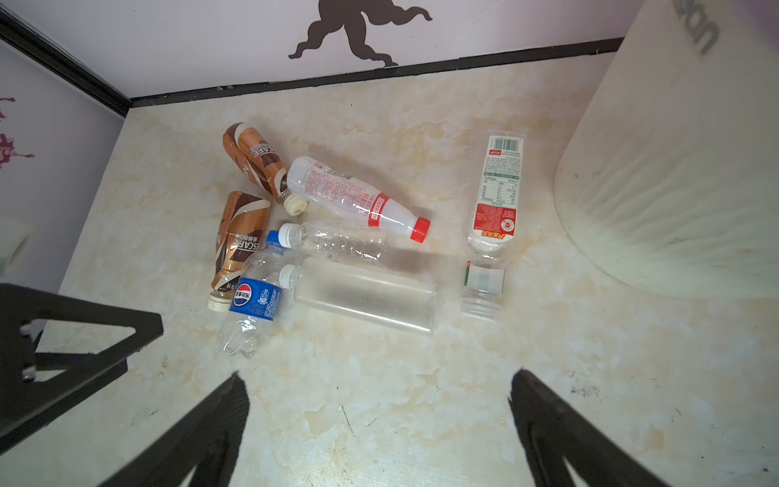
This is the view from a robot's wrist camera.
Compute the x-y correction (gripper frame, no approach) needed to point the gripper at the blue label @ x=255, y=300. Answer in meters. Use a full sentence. It's 0.150 m left and 0.139 m down in the gripper's frame.
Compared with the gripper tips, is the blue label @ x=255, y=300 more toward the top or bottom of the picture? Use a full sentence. The blue label @ x=255, y=300 is closer to the top edge than the gripper tips.
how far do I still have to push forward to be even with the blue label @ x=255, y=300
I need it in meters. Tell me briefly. Roughly 0.210 m.
